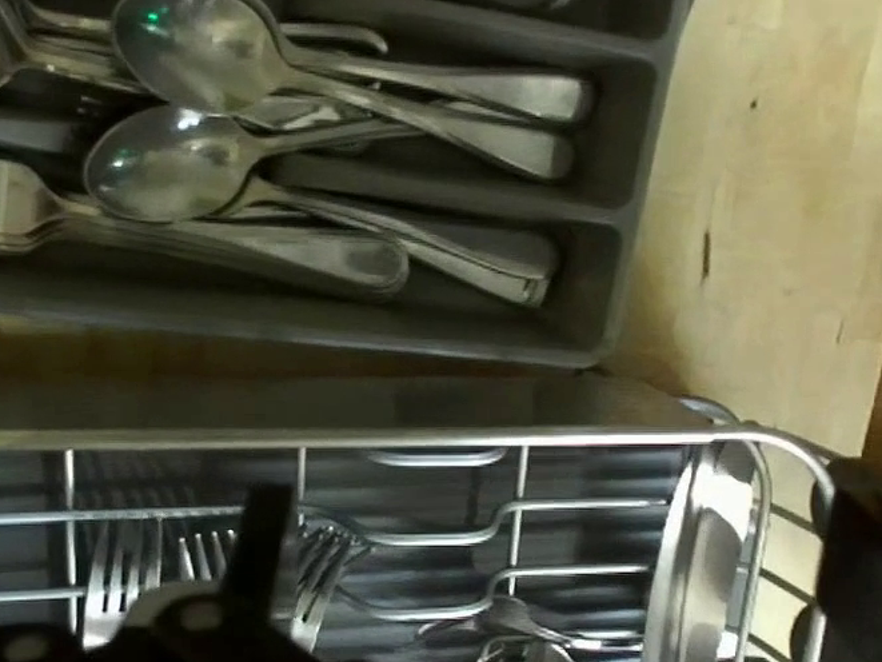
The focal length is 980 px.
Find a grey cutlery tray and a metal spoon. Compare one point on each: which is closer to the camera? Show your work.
Grey cutlery tray: at (79, 284), depth ≈ 37.1 cm
Metal spoon: at (198, 42), depth ≈ 33.3 cm
Comparison: 33.3 < 37.1
Closer to the camera: metal spoon
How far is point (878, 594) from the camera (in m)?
0.141
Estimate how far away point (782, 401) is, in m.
0.463
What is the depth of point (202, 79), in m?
0.341
